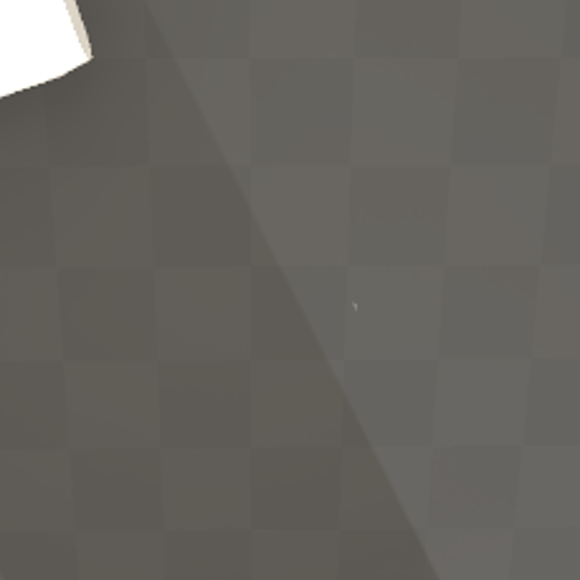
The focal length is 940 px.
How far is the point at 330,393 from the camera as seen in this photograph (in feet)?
0.589

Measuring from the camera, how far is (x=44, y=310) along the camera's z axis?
17.4 centimetres

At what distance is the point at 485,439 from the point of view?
0.183 metres

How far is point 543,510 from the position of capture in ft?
0.612
